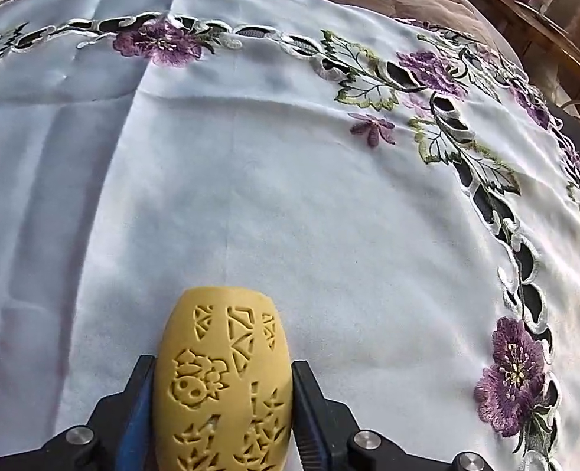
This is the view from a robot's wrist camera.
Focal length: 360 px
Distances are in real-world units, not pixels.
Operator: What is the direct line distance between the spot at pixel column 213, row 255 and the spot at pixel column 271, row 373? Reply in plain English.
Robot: They're about 5.6 cm apart.
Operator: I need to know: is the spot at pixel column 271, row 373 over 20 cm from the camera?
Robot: no
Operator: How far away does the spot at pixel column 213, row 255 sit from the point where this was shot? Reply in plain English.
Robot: It's about 13.8 cm away.
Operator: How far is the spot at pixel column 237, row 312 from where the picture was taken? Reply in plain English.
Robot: I'd say 10.8 cm.
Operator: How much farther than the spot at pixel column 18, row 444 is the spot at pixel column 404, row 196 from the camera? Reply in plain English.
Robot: 10.2 cm behind.
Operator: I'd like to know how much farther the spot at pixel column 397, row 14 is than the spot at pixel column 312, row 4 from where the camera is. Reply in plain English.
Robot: Close to 8.8 cm.
